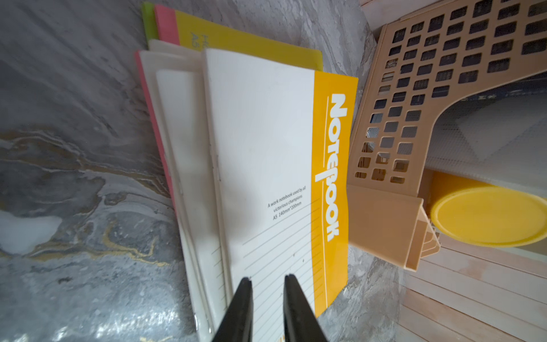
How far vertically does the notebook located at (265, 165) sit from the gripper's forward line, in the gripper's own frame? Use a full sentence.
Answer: On the wrist cam picture, the notebook located at (265, 165) is away from where the fingers aim, vertically, by 41 millimetres up.
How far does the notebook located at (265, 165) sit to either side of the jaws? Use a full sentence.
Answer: Measured left/right from the fingertips, the notebook located at (265, 165) sits 2 millimetres left.
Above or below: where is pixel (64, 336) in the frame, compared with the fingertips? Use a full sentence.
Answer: In the frame, pixel (64, 336) is below the fingertips.
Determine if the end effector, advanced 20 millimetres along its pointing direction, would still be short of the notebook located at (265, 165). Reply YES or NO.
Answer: YES
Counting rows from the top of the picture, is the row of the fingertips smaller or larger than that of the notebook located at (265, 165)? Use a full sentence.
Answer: The row number is larger for the fingertips.
